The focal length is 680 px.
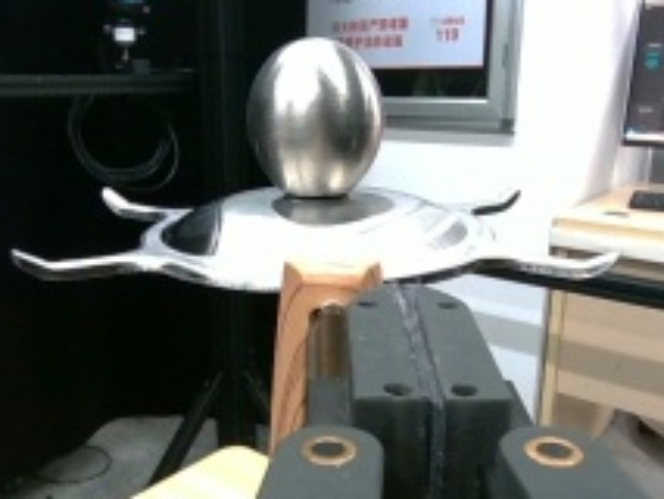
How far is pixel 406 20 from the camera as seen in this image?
1.560m

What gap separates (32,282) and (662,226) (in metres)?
1.357

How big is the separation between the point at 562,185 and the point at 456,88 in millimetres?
315

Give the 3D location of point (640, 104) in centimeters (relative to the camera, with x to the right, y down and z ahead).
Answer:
(75.4, -35.2, 166.4)

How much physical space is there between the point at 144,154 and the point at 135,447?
0.815 m

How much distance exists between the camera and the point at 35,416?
63.14 inches

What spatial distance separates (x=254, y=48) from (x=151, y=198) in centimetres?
42.5

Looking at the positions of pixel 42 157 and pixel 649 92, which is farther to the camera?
pixel 649 92

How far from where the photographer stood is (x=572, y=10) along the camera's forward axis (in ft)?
4.489

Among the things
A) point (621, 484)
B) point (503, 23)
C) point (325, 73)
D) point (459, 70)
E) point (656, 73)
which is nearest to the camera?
point (621, 484)

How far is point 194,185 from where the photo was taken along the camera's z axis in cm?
169.5

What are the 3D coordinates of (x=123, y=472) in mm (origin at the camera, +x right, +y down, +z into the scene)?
(-548, 587, 1750)

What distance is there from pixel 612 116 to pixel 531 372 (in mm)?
647

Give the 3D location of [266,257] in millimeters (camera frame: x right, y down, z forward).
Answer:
(-13, 2, 141)

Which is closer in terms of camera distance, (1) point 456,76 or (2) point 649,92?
(1) point 456,76

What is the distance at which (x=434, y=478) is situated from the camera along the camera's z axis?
7.7 centimetres

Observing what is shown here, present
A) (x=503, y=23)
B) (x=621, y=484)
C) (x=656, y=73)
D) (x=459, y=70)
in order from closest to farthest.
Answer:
(x=621, y=484) < (x=503, y=23) < (x=459, y=70) < (x=656, y=73)

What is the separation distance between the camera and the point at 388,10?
1.585 meters

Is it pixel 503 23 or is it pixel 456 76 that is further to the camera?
pixel 456 76

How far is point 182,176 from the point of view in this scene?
1.679 m

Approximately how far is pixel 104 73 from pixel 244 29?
320mm

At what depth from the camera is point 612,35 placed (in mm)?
1548

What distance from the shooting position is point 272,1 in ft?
5.244
